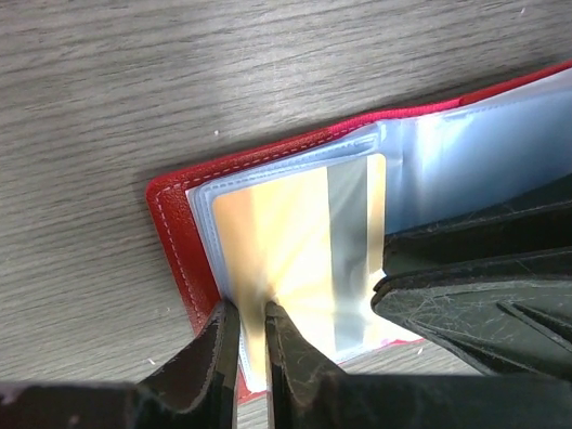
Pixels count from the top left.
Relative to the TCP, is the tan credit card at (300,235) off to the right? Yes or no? yes
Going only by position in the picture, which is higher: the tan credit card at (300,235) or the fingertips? In the picture, the tan credit card at (300,235) appears higher than the fingertips.
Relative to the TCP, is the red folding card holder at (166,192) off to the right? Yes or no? no
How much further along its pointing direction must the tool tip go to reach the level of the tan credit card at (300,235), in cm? 1.3 cm or so.
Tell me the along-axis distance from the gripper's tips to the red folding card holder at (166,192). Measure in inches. The red folding card holder at (166,192): 0.5 in.
